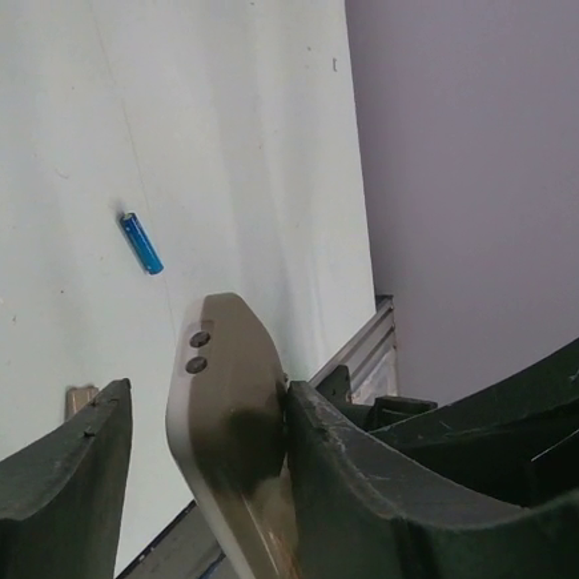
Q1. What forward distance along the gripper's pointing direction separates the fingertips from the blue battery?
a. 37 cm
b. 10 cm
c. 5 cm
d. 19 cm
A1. d

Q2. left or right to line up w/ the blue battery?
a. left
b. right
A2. a

